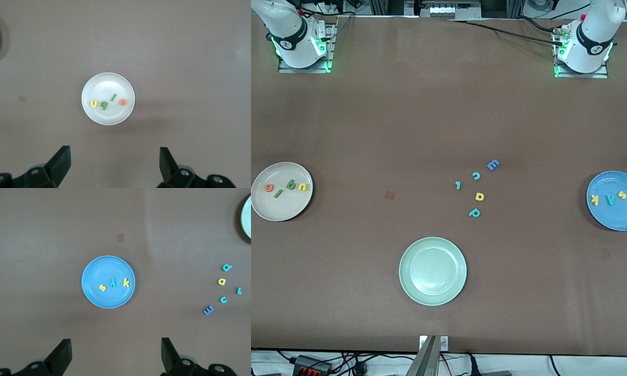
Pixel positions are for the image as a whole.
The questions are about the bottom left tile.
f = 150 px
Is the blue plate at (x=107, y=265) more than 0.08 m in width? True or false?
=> true
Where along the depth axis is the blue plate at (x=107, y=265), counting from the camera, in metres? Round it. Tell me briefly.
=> Roughly 0.57 m.
